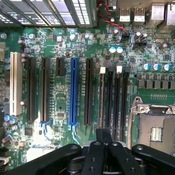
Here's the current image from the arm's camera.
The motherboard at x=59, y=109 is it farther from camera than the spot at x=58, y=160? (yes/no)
yes
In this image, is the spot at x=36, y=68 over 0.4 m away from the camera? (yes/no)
no
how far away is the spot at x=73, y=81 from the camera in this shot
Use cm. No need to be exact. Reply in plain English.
The spot at x=73, y=81 has a depth from the camera of 20 cm.
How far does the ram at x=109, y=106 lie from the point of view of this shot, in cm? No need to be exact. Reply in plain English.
The ram at x=109, y=106 has a depth from the camera of 20 cm.
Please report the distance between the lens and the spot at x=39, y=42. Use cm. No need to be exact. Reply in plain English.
From where the picture was taken, the spot at x=39, y=42 is about 20 cm away.
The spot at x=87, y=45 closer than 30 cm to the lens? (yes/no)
yes
